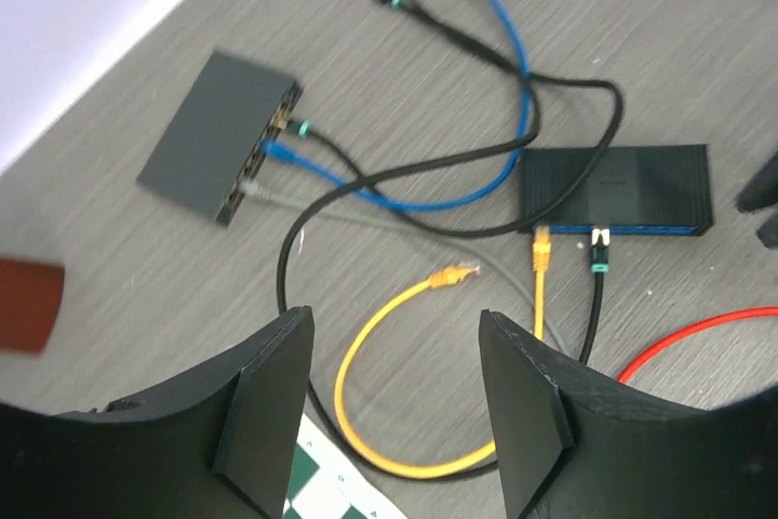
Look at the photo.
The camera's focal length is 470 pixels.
Question: Quick check: fingertips to the yellow plug seen at (452, 275), along the approach axis, how far?
Answer: 0.153 meters

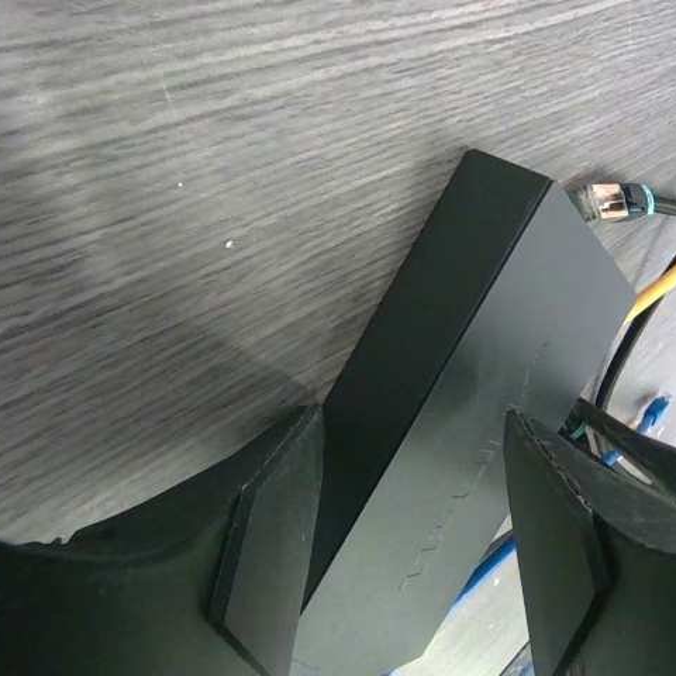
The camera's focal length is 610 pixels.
Question: Quick check: fingertips to the black box seen at (499, 316), along the approach axis, how far?
Answer: 0.018 meters

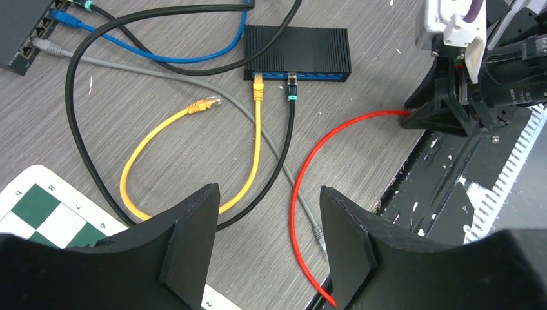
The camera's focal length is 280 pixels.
Question: Quick check: fingertips to the yellow plug seen at (258, 82), along the approach axis, how far?
Answer: 0.216 meters

